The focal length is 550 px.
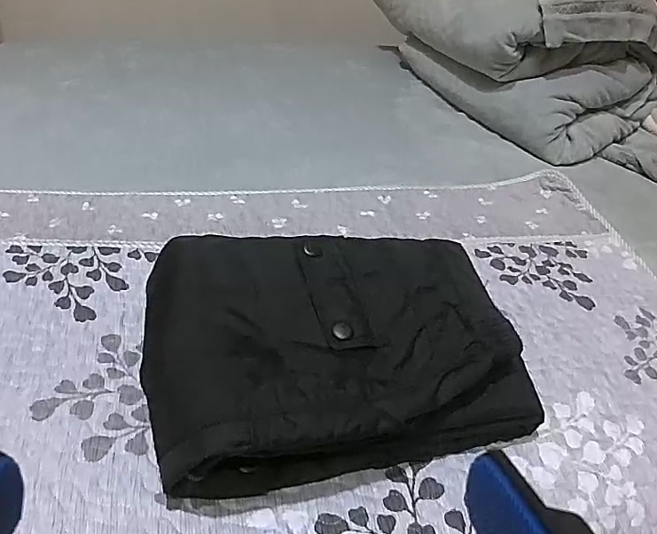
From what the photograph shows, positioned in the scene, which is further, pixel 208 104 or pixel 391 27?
pixel 391 27

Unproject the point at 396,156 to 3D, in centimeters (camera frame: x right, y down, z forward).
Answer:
(12.7, -20.0, 97.7)

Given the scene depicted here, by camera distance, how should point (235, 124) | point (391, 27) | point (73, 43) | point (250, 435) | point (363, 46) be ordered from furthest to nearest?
point (391, 27)
point (363, 46)
point (73, 43)
point (235, 124)
point (250, 435)

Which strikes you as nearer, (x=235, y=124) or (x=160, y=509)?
(x=160, y=509)

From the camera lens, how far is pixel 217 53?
4.546 feet

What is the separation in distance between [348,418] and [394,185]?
0.567 meters

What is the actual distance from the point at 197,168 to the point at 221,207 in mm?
132

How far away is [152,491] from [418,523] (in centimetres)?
20.4

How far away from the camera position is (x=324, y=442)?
356mm

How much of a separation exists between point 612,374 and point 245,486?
0.426 meters

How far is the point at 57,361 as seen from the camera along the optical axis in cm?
45.3

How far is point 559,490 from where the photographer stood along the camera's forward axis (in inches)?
16.69

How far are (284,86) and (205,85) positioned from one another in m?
0.182

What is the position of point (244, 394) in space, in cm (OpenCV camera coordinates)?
(-5.6, 8.6, 36.0)

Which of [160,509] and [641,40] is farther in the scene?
[641,40]

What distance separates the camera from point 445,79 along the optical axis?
1.262 m

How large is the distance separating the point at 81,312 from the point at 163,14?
5.854 ft

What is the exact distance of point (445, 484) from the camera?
1.370ft

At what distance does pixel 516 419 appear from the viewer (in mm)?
444

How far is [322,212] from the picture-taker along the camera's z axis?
0.779 m

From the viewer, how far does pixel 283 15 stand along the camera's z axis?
2.035 meters

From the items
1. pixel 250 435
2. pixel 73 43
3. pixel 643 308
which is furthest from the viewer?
pixel 73 43

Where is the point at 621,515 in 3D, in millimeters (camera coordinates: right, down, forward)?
(275, 214, 406)
